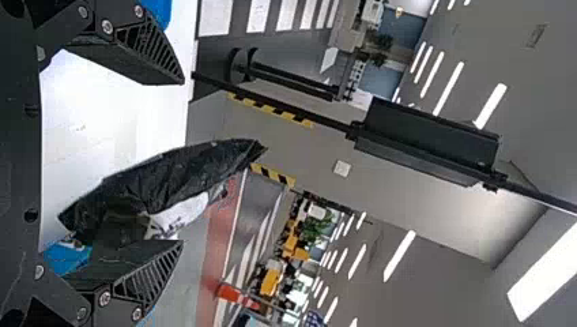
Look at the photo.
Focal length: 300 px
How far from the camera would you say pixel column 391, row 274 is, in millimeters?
around 4991 mm
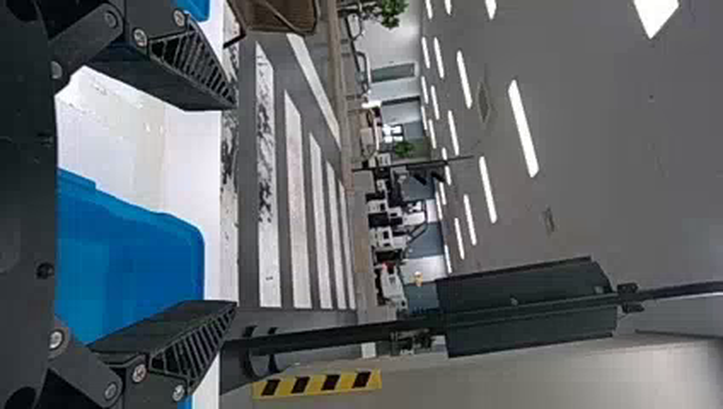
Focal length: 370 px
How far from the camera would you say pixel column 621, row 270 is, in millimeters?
around 2916 mm
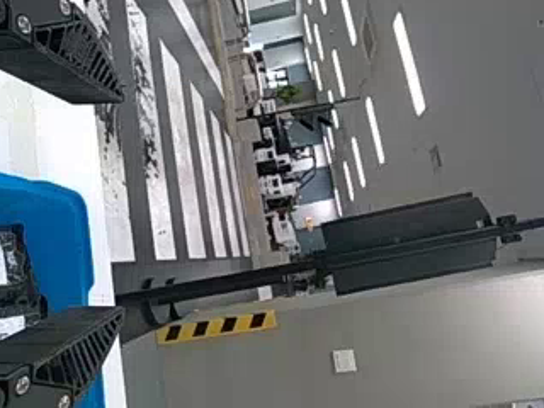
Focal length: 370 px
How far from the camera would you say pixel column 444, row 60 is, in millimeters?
around 3616 mm
